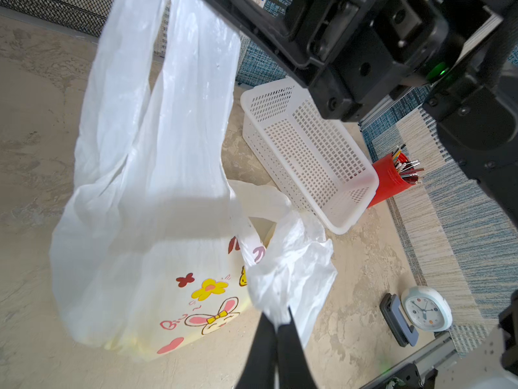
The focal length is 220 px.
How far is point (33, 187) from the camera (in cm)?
31.5
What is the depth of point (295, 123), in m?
0.66
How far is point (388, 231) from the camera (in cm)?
71.6
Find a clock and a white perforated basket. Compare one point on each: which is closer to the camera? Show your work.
Clock: at (426, 307), depth ≈ 56.5 cm
White perforated basket: at (305, 149), depth ≈ 65.4 cm
Depths: 56.5 < 65.4
Closer to the camera: clock
